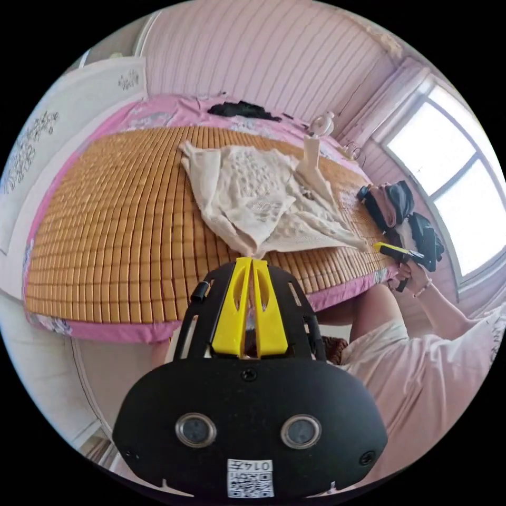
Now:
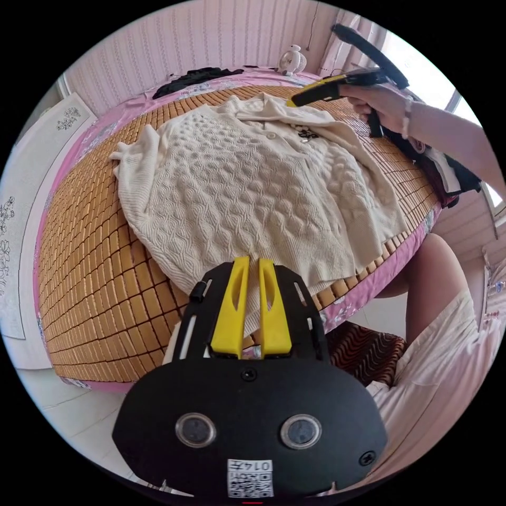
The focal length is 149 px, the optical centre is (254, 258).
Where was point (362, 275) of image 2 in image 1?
[321, 288]
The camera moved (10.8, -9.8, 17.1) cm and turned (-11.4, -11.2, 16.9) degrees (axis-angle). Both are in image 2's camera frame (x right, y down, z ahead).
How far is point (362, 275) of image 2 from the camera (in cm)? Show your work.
In image 1: (321, 288)
Lens distortion: too large to triangulate
Depth by eye: about 23.0 cm
